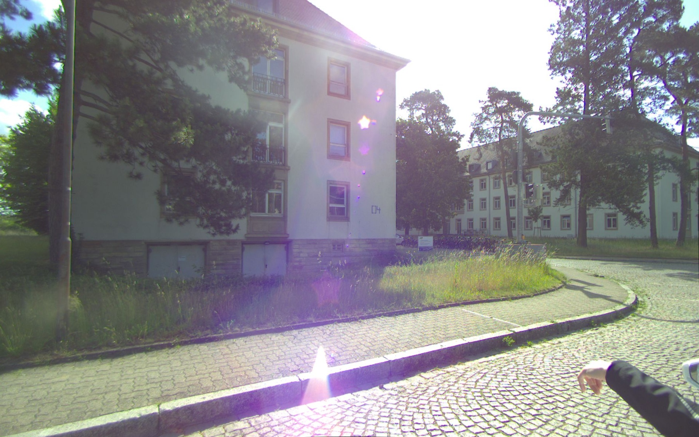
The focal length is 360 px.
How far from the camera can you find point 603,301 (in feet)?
24.8

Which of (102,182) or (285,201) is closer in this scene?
(102,182)

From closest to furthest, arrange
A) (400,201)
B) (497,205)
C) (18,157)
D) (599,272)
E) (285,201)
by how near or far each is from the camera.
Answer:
1. (599,272)
2. (285,201)
3. (400,201)
4. (18,157)
5. (497,205)

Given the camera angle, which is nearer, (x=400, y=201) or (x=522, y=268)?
(x=522, y=268)

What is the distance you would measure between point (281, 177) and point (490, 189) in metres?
53.2

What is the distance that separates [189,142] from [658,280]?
14.7 metres

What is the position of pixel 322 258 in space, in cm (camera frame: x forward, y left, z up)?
(2026, 171, -199)

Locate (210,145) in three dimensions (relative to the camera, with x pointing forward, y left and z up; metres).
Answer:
(9.05, 3.58, 1.84)

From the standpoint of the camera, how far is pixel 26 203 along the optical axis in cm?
3717

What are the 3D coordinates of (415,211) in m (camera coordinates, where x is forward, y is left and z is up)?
(37.47, -6.62, 0.93)

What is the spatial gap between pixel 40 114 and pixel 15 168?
6153mm

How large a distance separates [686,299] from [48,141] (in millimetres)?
17799

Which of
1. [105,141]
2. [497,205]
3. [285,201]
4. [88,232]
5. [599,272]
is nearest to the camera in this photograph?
[105,141]

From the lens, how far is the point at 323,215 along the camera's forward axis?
20379mm

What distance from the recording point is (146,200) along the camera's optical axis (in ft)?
52.2

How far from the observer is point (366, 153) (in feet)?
72.1

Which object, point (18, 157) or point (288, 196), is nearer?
point (288, 196)

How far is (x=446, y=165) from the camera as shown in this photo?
33.9 m

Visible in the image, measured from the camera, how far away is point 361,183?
21.7 metres

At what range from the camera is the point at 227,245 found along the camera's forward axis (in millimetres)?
17650

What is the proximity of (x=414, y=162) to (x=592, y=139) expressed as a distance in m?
15.9

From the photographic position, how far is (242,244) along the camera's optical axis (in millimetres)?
18412

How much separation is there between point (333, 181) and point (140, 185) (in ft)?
31.8
